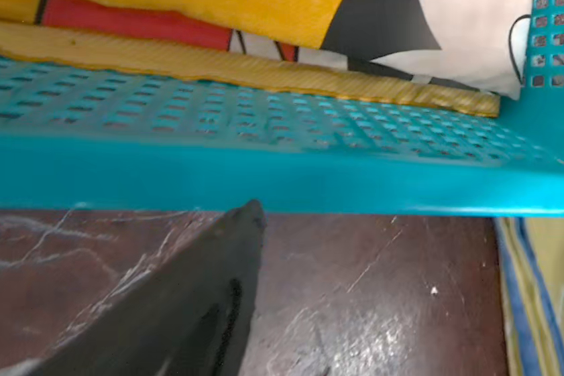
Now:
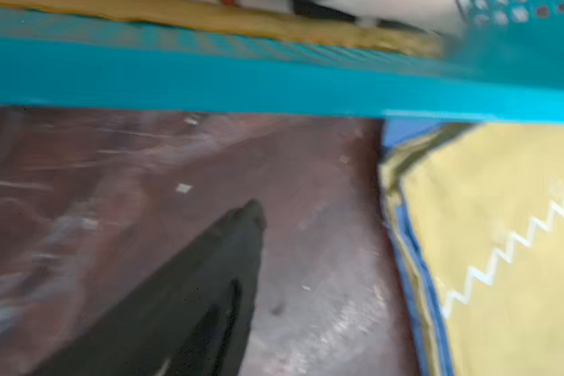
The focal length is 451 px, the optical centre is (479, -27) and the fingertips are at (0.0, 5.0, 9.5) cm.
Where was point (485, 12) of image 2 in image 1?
[542, 73]
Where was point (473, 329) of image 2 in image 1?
out of view
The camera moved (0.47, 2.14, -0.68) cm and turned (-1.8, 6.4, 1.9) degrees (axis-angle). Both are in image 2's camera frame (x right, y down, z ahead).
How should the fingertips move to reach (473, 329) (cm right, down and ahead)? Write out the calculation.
In image 1: out of view, so can't triangulate
Depth by eye ≈ 24.3 cm
Right of the camera ≈ -0.4 cm
Down from the camera ≈ 18.0 cm
Offset = (right, down, depth) − fingertips = (-0.4, 18.0, 24.3) − (0.0, 5.0, 9.5) = (-0.4, 13.0, 14.8) cm
Is that point where the fingertips would close? no
